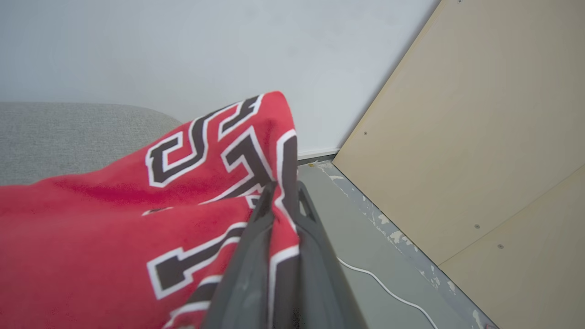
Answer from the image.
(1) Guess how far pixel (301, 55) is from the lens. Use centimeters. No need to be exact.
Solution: 49
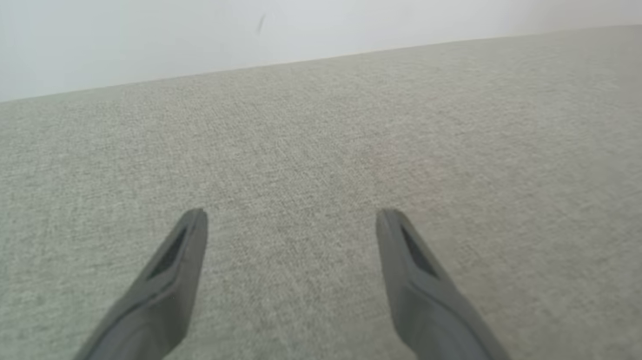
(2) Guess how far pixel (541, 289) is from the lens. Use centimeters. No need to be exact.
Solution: 11
